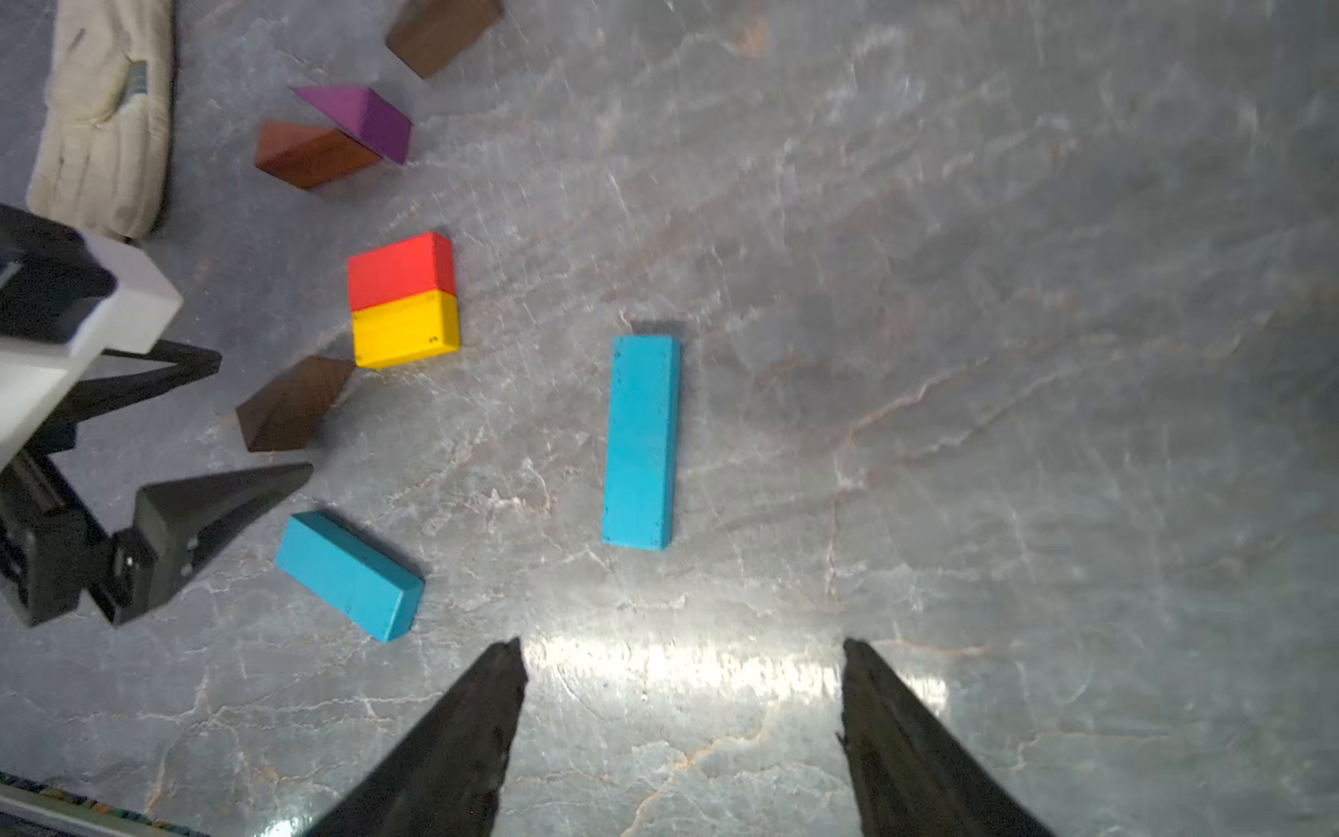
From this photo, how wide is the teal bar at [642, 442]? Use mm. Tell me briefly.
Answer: That'd be about 32 mm.
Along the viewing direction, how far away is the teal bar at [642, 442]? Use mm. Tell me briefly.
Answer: Approximately 213 mm.
